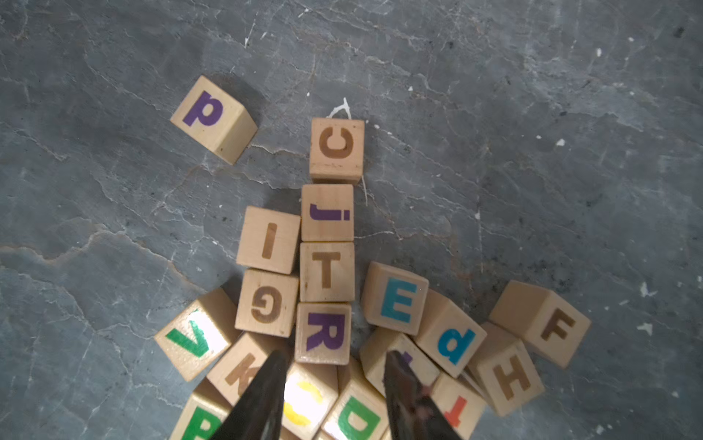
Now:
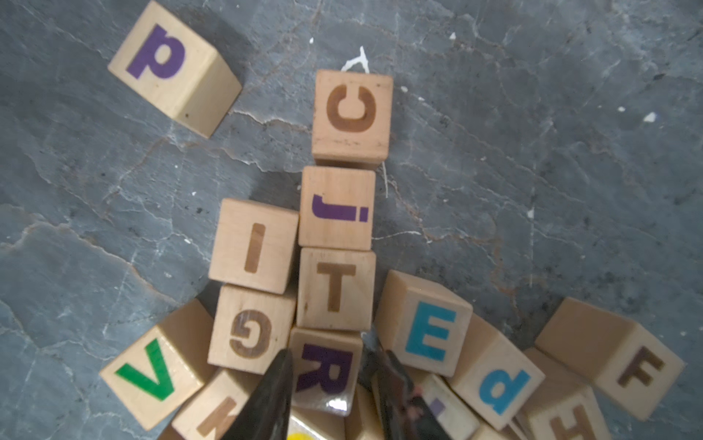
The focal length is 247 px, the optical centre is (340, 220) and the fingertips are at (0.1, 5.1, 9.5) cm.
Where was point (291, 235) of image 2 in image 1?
[295, 232]
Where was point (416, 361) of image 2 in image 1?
[389, 323]
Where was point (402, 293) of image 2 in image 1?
[377, 273]
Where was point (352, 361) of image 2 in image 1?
[345, 321]
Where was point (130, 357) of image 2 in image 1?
[177, 324]
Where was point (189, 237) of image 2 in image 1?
[216, 239]
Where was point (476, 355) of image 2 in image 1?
[434, 318]
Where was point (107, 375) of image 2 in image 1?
[159, 338]
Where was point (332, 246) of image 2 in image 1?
[324, 240]
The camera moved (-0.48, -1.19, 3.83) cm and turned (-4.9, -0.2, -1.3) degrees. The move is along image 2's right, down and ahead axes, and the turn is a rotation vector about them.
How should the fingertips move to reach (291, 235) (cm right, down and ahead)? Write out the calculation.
In image 1: (295, 232)
Lens distortion: small
Without the rotation = (295, 232) rotated by (4.9, 0.2, 1.3) degrees = (296, 210)
Disparity in y = 210 − 235 = -25 px
Pixels from centre = 210 − 220 = -10 px
Depth = (focal length × move down − pixels from centre × move ahead) ÷ disparity = (247 × (-1.19) − (-10) × 3.83) ÷ (-25) = (-293.93 − (-38.3)) ÷ (-25) = -255.63 ÷ (-25) = 10.2 cm
Right of the camera = (x − centre x) × depth ÷ focal length = (291 − 340) × 10.2 ÷ 247 = -2.0 cm
Down from the camera = (y − centre y) × depth ÷ focal length = (235 − 220) × 10.2 ÷ 247 = 0.6 cm
From the fingertips = (right, down, depth) − fingertips = (-2.0, 0.6, 10.2) − (0.1, 5.1, 9.5) = (-2.1, -4.5, 0.7) cm
Between the fingers? no
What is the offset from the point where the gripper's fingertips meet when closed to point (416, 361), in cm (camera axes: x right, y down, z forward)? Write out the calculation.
In image 1: (389, 323)
Lens distortion: small
Without the rotation = (389, 323) rotated by (4.9, 0.2, 1.3) degrees = (386, 300)
Disparity in y = 300 − 361 = -61 px
Pixels from centre = 300 − 220 = 80 px
Depth = (focal length × move down − pixels from centre × move ahead) ÷ disparity = (247 × (-1.19) − 80 × 3.83) ÷ (-61) = (-293.93 − 306.4) ÷ (-61) = -600.33 ÷ (-61) = 9.8 cm
Right of the camera ≈ 3.1 cm
Down from the camera ≈ 5.3 cm
From the fingertips = (right, down, depth) − fingertips = (3.1, 5.3, 9.8) − (0.1, 5.1, 9.5) = (3.0, 0.2, 0.3) cm
Between the fingers? maybe
